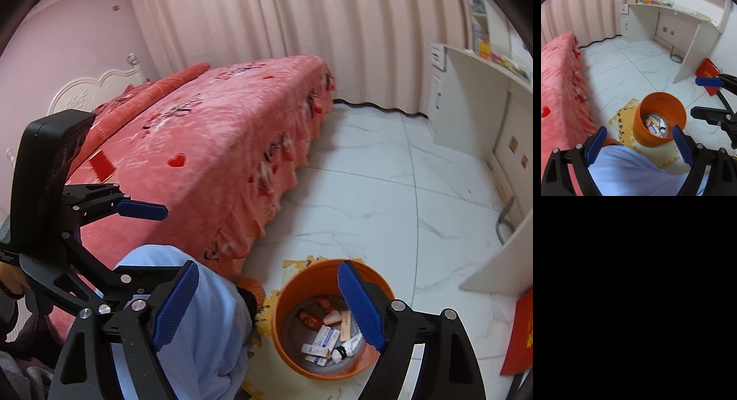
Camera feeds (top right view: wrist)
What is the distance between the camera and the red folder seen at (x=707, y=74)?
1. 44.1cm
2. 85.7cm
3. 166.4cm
2.
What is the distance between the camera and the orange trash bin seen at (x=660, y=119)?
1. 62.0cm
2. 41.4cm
1.
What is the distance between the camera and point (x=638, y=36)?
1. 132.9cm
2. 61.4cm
1.
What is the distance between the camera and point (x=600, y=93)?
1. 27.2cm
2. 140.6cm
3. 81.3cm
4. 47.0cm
3.
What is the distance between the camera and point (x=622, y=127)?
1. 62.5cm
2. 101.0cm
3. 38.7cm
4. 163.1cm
1.
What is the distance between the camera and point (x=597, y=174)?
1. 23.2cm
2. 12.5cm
2.
